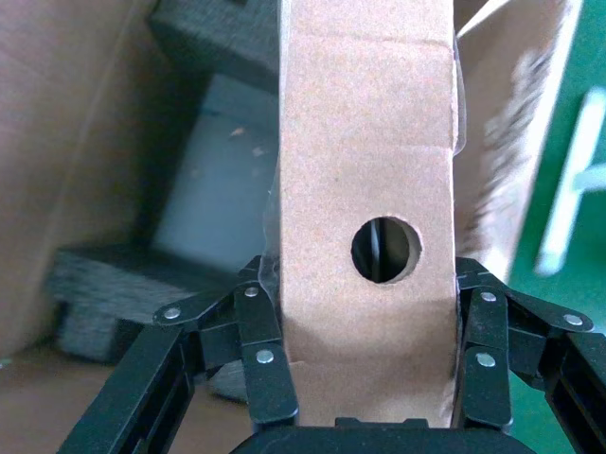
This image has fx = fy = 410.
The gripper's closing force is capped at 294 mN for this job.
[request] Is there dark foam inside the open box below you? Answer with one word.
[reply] Yes
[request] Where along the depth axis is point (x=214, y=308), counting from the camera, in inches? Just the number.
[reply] 4.6
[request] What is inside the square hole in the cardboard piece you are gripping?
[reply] The hole in that cardboard piece is round, not square.
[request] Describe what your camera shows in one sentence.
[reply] Your black gripper holds a brown cardboard piece with a round hole over an open cardboard box containing dark foam, with a green surface and a white object off to the right.
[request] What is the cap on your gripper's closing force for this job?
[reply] 294 mN
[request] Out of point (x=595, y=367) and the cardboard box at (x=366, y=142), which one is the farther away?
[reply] cardboard box at (x=366, y=142)
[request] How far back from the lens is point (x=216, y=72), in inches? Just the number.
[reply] 16.9
